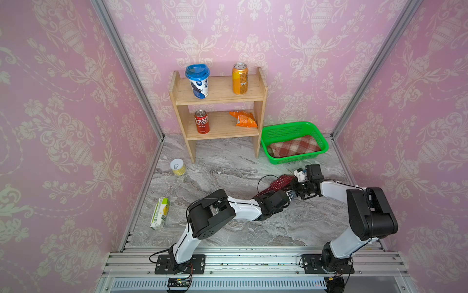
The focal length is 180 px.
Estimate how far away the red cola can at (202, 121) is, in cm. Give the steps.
Edge pixels: (200, 109), (204, 133)
True span ≈ 12.1 cm
Span in the image = √((204 - 200)² + (133 - 109)²) = 24 px
Depth = focal length · true span / span in the image = 180 · 12.1 / 24 = 90.8 cm
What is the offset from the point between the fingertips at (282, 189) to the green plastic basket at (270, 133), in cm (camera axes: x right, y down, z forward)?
-2.4, -31.2, 22.5
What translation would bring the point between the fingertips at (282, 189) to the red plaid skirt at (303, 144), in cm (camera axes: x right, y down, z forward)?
15.5, -24.1, 12.6
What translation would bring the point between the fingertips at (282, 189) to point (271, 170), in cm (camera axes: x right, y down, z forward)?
-4.3, -8.8, 10.3
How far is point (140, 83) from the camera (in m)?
0.970
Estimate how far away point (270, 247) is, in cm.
80.9
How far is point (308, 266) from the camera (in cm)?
74.3
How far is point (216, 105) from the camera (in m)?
1.079
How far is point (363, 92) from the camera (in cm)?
97.5
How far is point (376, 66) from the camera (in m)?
0.865
